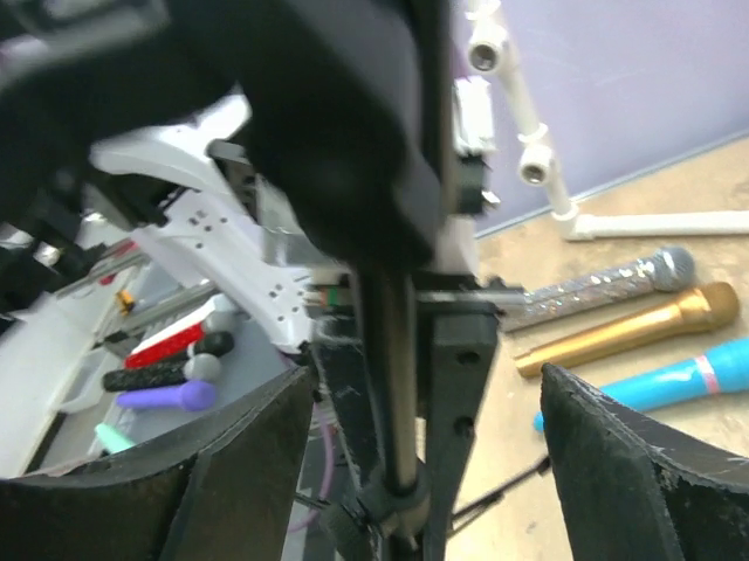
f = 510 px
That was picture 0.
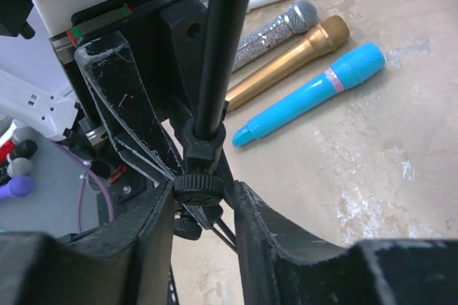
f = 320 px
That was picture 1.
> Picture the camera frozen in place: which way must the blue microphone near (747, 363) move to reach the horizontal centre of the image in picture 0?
left
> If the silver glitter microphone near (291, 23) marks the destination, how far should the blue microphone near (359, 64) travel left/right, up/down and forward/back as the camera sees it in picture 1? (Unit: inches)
2.5 in left, then 3.3 in up, then 3.6 in forward
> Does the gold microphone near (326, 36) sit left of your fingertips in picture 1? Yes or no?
no
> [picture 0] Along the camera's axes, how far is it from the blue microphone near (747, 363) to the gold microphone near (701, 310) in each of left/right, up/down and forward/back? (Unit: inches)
0.5 in left, then 1.7 in up, then 2.1 in forward
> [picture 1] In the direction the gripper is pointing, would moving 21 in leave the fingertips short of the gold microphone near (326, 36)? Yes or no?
no
